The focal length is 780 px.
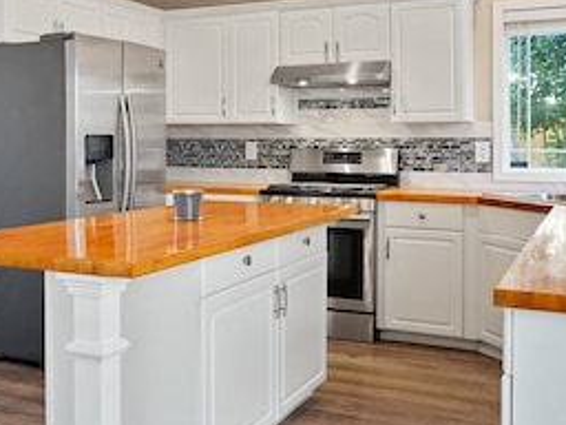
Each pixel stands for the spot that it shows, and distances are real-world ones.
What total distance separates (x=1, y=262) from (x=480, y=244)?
3138 mm

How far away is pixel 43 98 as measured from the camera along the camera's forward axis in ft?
12.8

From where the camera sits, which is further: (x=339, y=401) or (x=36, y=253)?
(x=339, y=401)

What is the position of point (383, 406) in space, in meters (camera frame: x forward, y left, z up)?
(3.58, -0.43, -0.84)

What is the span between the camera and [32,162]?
13.0 feet

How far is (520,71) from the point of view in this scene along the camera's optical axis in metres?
5.07

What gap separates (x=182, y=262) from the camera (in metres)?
2.09

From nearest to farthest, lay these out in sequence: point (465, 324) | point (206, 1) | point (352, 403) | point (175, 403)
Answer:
1. point (175, 403)
2. point (352, 403)
3. point (465, 324)
4. point (206, 1)

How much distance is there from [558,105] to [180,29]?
8.44ft

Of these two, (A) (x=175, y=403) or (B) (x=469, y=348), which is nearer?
(A) (x=175, y=403)

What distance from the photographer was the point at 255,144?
5658 mm

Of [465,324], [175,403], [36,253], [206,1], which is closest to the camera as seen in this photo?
[36,253]

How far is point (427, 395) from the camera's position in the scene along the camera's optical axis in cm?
377

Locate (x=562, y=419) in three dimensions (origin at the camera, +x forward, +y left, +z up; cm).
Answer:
(168, -55, -41)

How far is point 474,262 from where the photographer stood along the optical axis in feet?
15.0

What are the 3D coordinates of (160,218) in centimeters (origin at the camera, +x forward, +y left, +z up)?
(297, 48, -2)

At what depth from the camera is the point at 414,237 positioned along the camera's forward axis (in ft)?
15.3

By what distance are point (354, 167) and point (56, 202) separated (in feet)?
7.16

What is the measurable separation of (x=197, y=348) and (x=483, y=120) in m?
3.15

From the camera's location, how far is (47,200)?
393cm

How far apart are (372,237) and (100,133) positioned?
173 cm

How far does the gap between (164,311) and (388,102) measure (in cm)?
311
